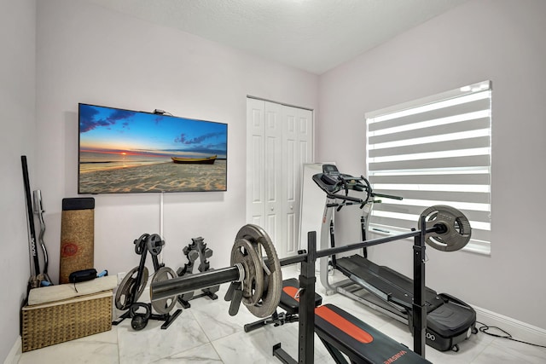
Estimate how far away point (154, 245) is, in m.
2.443
